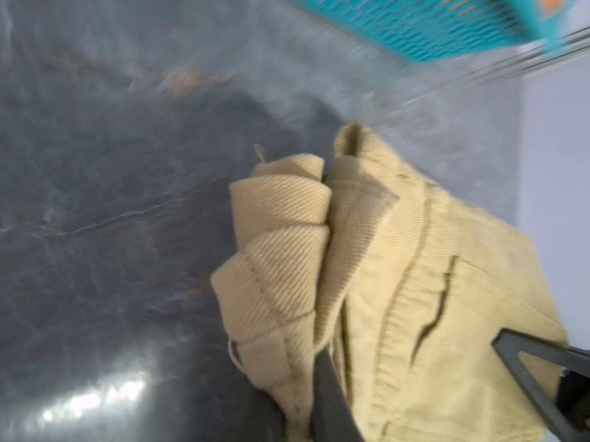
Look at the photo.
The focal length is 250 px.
Query: What's the z-distance of pixel [517, 351] from the camera?
(A) 37.3 centimeters (B) 9.6 centimeters (C) 73.4 centimeters (D) 18.9 centimeters
Result: (D) 18.9 centimeters
Query: What's the z-distance of pixel [108, 412] from the camera?
(A) 20.1 centimeters (B) 10.6 centimeters (C) 38.2 centimeters
Result: (B) 10.6 centimeters
Query: What's the z-distance of pixel [138, 265] from the camera?
(A) 71.4 centimeters (B) 38.5 centimeters (C) 20.8 centimeters (D) 11.2 centimeters
Result: (D) 11.2 centimeters
Query: What's the z-distance of pixel [158, 136] from the camera?
(A) 11.6 centimeters (B) 5.9 centimeters (C) 3.0 centimeters (D) 22.7 centimeters
Result: (A) 11.6 centimeters
